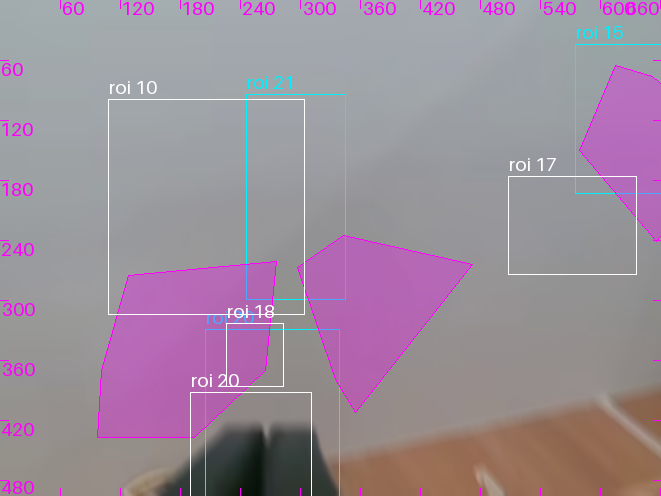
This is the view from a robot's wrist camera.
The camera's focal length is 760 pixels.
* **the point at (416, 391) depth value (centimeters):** 66.6
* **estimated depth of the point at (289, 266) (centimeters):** 58.7
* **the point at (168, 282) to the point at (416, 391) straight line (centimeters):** 24.3
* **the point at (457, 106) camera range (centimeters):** 58.0
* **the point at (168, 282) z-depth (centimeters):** 56.3
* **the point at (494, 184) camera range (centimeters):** 61.4
